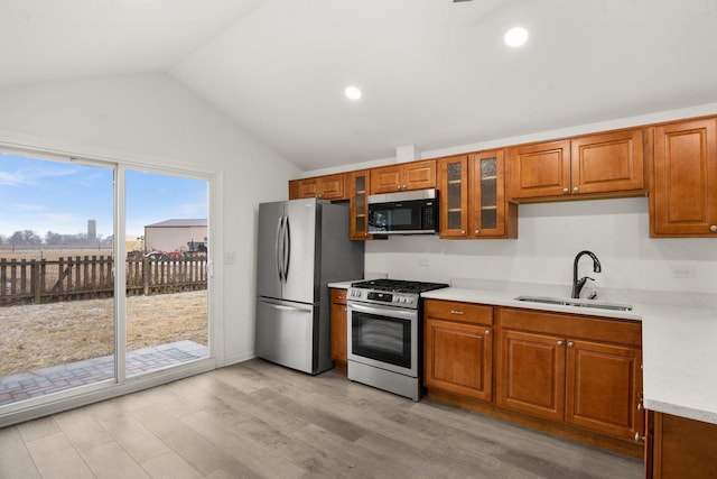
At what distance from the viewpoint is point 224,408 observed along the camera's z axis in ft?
9.96

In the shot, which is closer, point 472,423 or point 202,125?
point 472,423

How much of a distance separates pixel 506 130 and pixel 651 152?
43.3 inches

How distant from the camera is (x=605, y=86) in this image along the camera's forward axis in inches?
103

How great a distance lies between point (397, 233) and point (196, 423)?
7.75 feet

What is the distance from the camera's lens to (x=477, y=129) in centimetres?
339

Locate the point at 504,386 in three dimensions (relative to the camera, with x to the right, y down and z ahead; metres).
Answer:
(1.12, 1.12, 2.80)

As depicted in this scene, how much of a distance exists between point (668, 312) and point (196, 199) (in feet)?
13.8

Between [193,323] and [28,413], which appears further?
[193,323]

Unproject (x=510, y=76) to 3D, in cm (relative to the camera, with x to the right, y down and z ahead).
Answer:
(114, -122, 277)

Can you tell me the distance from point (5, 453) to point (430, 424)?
9.36ft

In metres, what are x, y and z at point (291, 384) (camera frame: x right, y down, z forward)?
(-0.65, 1.41, 3.57)

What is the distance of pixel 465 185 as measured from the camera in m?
3.35

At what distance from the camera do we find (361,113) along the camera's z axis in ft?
11.8

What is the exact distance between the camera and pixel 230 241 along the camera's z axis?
4.16 metres

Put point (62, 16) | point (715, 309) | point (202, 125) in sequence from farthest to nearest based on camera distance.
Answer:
point (202, 125)
point (715, 309)
point (62, 16)

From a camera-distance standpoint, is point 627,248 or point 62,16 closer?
point 62,16

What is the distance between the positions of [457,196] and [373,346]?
1608 millimetres

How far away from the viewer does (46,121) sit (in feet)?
9.48

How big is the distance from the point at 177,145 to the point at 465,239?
3026 mm

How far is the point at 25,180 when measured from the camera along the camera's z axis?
2.89m

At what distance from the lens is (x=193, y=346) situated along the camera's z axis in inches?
159

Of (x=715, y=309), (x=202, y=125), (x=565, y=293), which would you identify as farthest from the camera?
(x=202, y=125)
